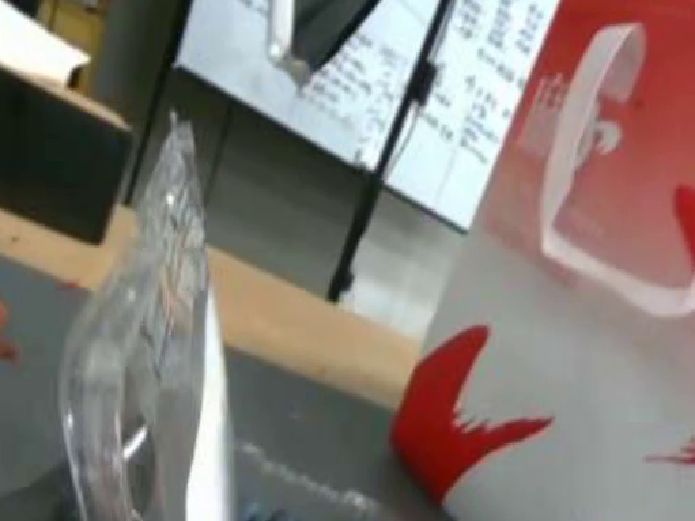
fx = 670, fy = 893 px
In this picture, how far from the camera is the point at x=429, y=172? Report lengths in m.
About 2.787 metres.
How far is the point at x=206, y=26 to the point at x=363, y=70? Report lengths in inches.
About 23.5 inches.
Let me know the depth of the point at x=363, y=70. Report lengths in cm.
About 258.6 centimetres.
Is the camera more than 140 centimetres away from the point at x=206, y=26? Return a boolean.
True
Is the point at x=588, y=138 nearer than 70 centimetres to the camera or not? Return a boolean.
True
